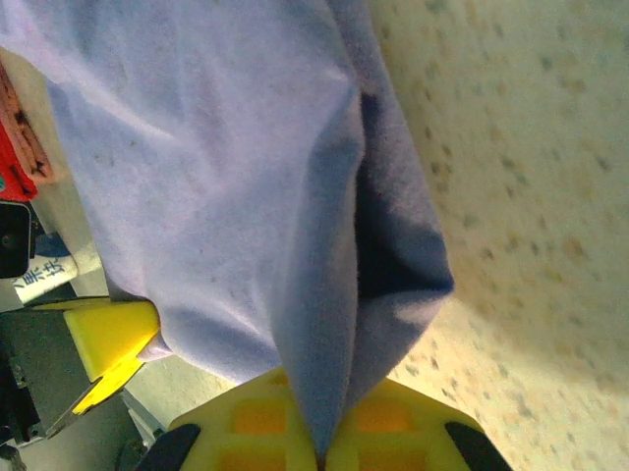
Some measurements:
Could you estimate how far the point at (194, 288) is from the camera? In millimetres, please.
156 mm
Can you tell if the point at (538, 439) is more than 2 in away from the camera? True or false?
true
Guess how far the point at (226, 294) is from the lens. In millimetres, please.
142 mm
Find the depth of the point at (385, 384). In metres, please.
0.078 m
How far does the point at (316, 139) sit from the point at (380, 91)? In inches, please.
0.7 in
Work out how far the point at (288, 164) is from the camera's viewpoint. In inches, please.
3.8 in
